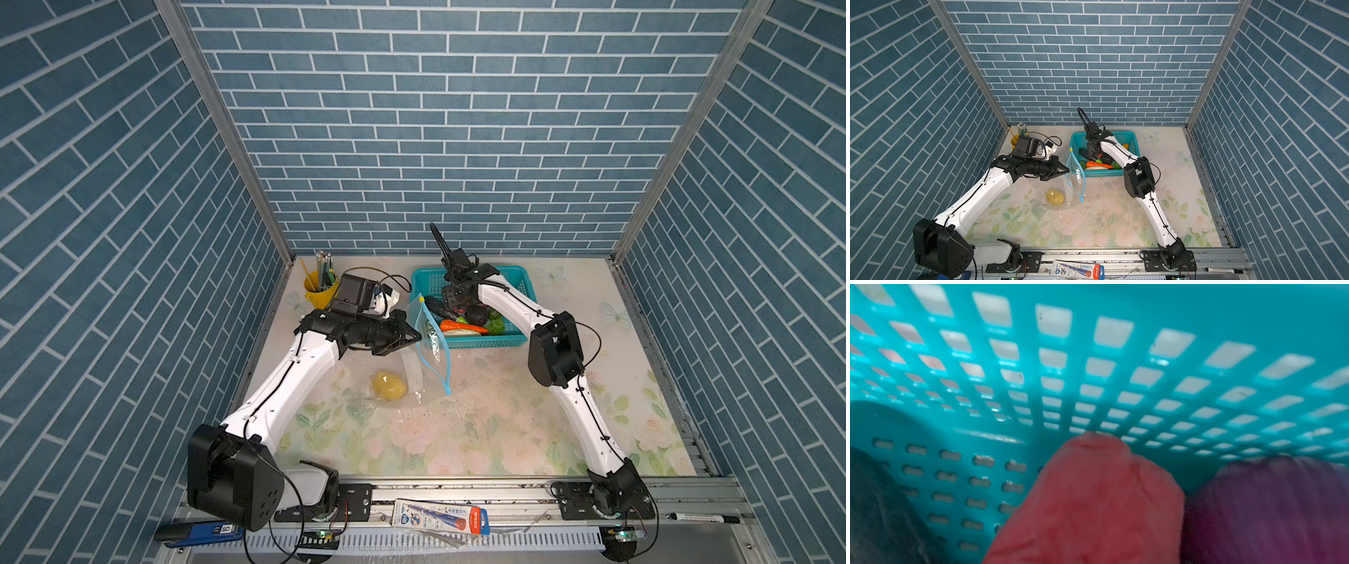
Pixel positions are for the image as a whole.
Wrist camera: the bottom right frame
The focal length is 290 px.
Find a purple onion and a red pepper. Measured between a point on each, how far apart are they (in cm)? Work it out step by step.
Purple onion: at (1313, 547), depth ≈ 7.7 cm
Red pepper: at (1082, 502), depth ≈ 8.4 cm
Gap across the image ≈ 6.2 cm
Depth gap = 8.4 − 7.7 = 0.7 cm
Distance = √(gap across the image² + depth gap²) = √(6.2² + 0.7²) = 6.2 cm
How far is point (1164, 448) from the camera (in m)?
0.122
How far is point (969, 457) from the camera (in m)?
0.132
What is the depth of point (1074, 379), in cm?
7.2
